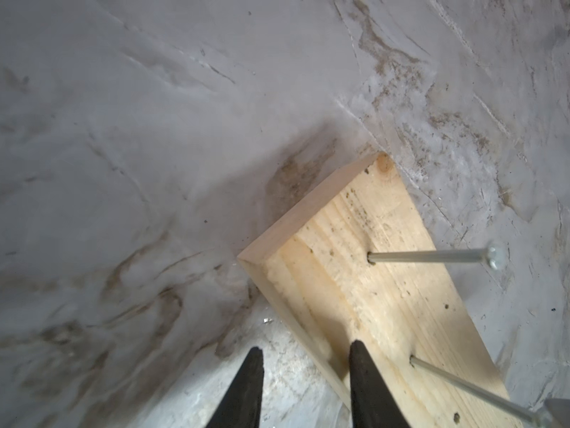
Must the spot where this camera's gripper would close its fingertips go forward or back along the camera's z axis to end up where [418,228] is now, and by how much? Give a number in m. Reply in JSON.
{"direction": "forward", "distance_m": 0.020}

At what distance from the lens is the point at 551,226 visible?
265 millimetres

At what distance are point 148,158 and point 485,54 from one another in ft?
0.99

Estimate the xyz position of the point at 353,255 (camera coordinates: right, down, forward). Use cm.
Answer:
(2.8, 1.6, 9.7)

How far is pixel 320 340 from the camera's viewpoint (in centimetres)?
8.8

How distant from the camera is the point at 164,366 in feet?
0.33

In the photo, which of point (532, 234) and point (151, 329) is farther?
point (532, 234)

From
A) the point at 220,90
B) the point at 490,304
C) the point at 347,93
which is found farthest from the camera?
the point at 490,304

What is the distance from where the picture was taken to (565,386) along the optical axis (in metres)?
0.26

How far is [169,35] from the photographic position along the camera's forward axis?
0.366ft

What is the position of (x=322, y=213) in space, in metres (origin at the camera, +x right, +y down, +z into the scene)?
(0.015, 0.000, 0.092)

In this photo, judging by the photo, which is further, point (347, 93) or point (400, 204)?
point (347, 93)

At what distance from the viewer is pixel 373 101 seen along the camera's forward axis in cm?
16.0

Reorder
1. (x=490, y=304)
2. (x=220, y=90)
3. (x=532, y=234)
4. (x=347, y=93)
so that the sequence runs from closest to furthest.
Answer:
(x=220, y=90), (x=347, y=93), (x=490, y=304), (x=532, y=234)

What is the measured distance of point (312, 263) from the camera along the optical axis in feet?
0.29

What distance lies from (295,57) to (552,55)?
381 millimetres

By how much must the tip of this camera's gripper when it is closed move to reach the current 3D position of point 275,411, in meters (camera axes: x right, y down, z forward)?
(-0.010, 0.040, 0.026)

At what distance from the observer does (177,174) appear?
0.357 feet

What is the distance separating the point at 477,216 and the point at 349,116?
15.2 cm

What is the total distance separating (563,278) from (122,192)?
44.6cm

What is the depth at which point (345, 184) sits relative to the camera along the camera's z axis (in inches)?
3.92

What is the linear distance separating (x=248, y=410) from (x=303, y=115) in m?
0.13

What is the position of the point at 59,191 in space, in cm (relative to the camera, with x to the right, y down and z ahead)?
(-8.2, -0.7, 9.3)

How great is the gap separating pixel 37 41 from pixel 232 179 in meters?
0.08

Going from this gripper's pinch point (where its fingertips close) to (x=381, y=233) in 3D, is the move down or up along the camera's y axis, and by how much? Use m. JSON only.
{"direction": "up", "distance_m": 0.045}

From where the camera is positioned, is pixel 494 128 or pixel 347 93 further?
pixel 494 128

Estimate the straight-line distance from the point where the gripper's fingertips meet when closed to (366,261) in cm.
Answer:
4.6
